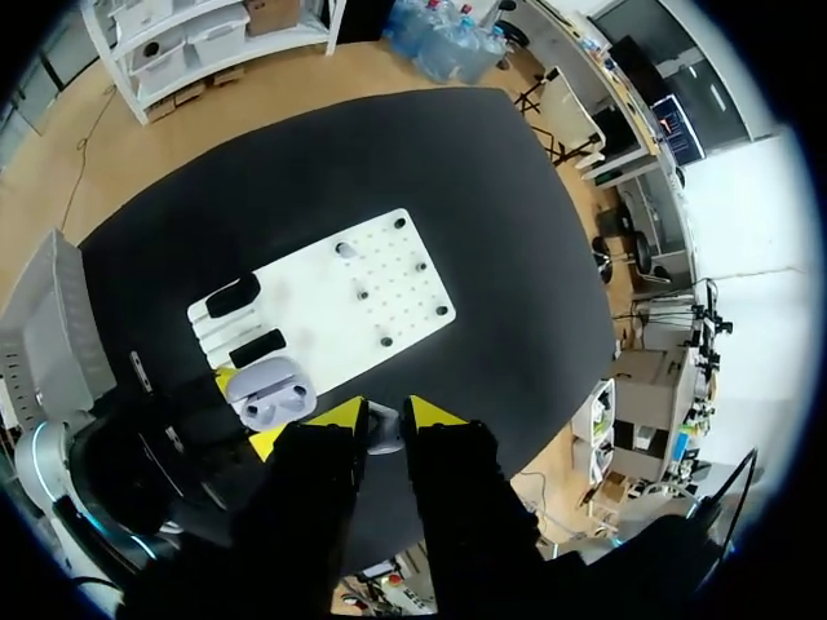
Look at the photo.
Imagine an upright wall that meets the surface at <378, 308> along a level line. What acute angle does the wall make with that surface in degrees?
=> 89
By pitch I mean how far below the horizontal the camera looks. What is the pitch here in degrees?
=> 69
